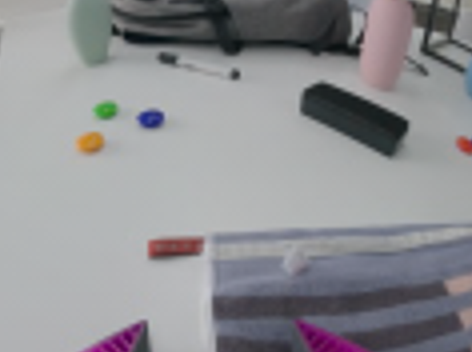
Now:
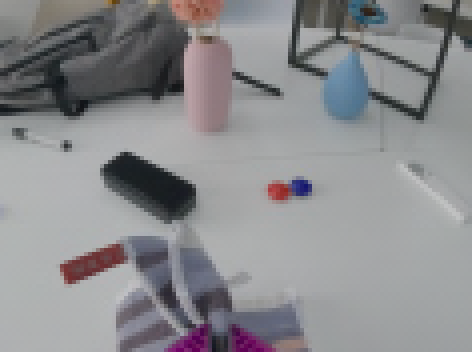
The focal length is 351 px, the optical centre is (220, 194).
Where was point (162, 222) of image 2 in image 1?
[380, 153]
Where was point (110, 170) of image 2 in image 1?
[314, 94]
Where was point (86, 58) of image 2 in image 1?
out of view
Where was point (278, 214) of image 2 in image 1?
[470, 163]
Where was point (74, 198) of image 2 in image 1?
[264, 119]
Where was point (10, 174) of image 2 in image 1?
[166, 91]
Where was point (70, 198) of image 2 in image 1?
[259, 118]
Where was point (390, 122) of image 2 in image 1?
out of view
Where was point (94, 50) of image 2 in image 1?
out of view
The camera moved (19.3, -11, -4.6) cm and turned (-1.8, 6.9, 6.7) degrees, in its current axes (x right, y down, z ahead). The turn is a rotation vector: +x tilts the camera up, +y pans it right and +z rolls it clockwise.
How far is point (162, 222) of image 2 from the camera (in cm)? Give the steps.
Match in image 1: (380, 153)
Lens distortion: too large to triangulate
Depth ≈ 42.7 cm
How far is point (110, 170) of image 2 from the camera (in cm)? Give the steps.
Match in image 1: (314, 94)
Lens distortion: too large to triangulate
Depth ≈ 44.7 cm
